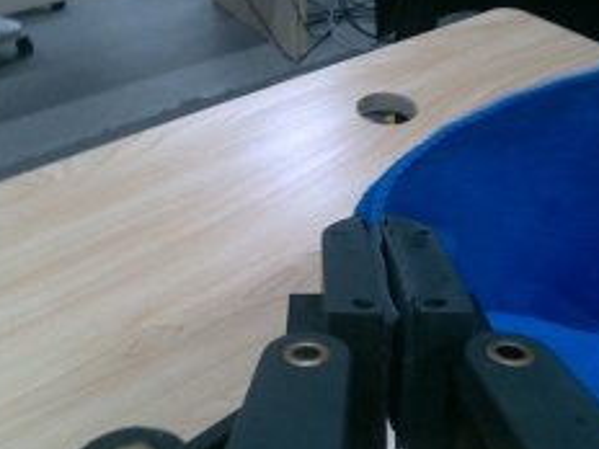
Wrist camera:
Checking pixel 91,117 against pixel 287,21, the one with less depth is pixel 91,117.
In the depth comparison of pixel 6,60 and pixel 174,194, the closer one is pixel 174,194.
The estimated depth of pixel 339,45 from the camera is 1.79 m.
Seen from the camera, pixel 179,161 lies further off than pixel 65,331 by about 0.11 m.
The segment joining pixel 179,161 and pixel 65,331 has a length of 0.15 m.
